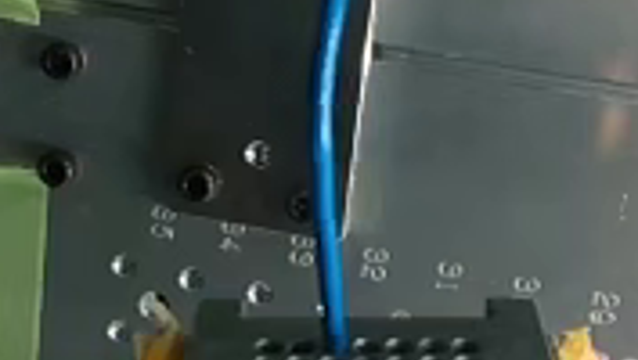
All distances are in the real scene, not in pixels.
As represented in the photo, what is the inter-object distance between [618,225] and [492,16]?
60mm

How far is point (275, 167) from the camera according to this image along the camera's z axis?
281 millimetres

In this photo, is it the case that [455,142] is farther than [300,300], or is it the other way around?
[300,300]

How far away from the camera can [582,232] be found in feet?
0.885

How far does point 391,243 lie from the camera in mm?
283

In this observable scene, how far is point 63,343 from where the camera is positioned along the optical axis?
1.032 feet

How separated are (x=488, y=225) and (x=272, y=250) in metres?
0.059

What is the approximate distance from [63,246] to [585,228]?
14.4 centimetres

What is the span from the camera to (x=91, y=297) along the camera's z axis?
0.309 m

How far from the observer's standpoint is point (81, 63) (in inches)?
11.45

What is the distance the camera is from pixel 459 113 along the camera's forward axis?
0.270m

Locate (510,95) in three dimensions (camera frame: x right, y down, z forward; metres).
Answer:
(0.047, -0.021, 0.266)

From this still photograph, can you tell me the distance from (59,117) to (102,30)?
1.08 inches

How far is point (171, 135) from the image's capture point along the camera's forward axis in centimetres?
28.8

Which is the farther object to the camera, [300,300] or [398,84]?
[300,300]

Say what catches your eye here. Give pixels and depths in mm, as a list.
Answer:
- dark screwed plate [254, 30]: 275 mm

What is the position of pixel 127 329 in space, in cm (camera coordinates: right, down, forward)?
(-5.4, 4.3, 30.9)
